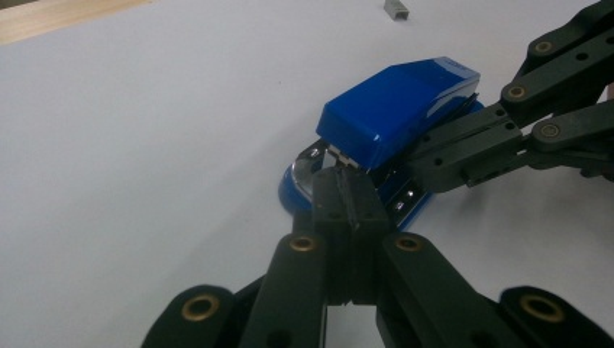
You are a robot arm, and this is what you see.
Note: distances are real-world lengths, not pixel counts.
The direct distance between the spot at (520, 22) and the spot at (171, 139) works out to 332 millimetres.
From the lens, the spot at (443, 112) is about 122 millimetres away.
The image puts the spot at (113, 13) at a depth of 232 millimetres.
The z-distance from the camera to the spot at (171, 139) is 163 millimetres.
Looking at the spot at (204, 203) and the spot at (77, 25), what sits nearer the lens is the spot at (204, 203).
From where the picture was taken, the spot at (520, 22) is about 299 millimetres away.
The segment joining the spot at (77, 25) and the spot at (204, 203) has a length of 181 millimetres.
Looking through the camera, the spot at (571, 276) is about 136 millimetres away.
